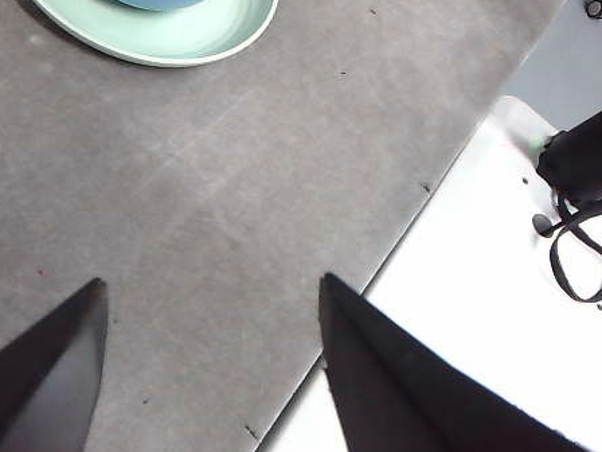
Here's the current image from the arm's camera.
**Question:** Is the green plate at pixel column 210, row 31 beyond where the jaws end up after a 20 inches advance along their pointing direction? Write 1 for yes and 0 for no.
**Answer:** 0

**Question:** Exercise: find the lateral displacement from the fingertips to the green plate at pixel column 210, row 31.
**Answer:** Should be 0.2 inches to the left.

